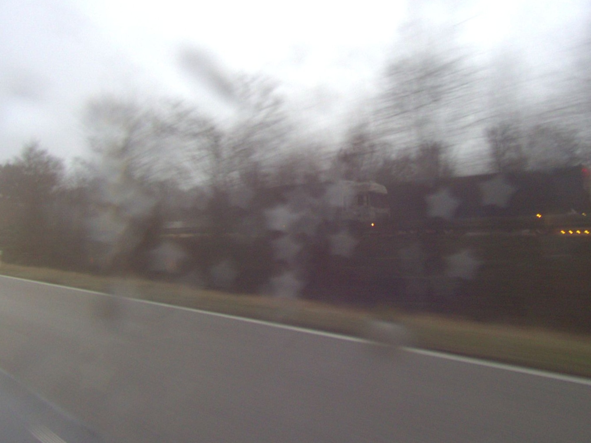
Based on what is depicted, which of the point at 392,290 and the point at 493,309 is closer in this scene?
the point at 493,309

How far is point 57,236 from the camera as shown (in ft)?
85.8

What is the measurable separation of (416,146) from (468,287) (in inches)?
143

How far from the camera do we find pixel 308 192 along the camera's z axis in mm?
12744

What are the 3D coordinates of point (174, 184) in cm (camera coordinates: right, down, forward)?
(-518, -155, 1904)

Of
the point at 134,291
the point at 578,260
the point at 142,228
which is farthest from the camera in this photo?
the point at 142,228

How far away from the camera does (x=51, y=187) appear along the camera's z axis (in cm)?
2922

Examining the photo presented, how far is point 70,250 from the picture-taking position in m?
24.2

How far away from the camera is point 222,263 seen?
592 inches

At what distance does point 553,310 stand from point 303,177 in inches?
313

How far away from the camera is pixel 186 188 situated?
19.7 meters

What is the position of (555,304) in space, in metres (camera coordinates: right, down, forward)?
(4.90, 1.52, 7.98)

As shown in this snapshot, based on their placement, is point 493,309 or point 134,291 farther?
point 134,291

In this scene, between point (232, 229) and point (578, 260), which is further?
point (232, 229)

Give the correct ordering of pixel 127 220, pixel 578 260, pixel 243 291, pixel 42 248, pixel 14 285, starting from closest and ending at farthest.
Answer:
pixel 578 260
pixel 243 291
pixel 14 285
pixel 127 220
pixel 42 248

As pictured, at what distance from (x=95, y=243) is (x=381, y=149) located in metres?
18.7

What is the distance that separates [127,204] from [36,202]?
1165 cm

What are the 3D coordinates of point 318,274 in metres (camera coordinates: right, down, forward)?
(0.61, 1.36, 11.52)

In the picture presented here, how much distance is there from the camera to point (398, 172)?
34.5 ft

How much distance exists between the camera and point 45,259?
26.7 meters

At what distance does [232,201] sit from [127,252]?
20.9ft

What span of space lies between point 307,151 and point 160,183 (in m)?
9.13

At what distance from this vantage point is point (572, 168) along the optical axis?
8282 millimetres
